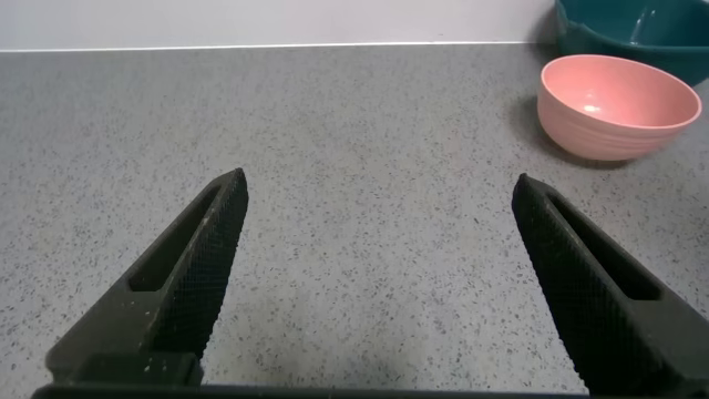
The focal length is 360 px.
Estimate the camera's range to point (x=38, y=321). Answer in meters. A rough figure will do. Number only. 0.26
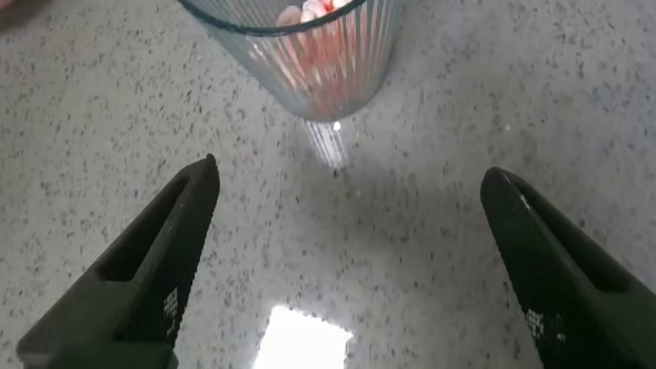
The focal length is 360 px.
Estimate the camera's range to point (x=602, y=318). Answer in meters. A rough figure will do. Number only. 0.07
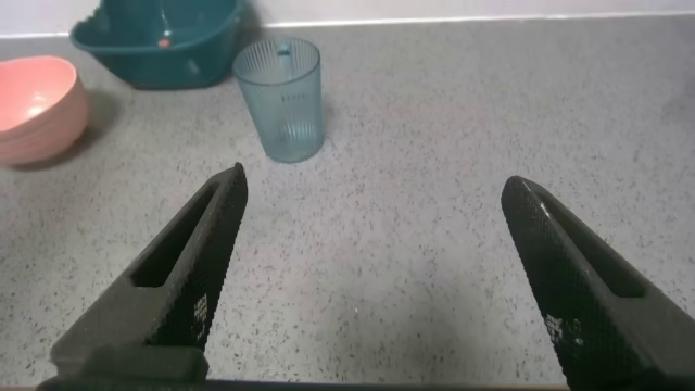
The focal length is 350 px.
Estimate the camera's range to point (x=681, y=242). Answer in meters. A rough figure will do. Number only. 0.32
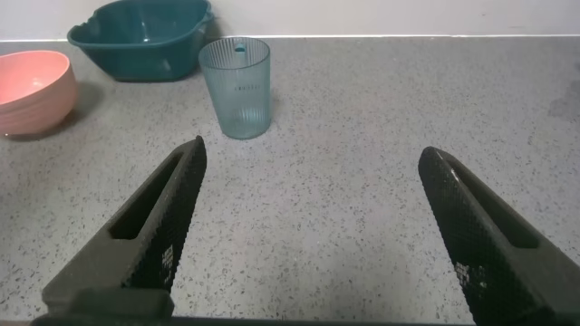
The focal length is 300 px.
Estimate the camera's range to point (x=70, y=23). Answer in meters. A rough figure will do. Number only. 0.60
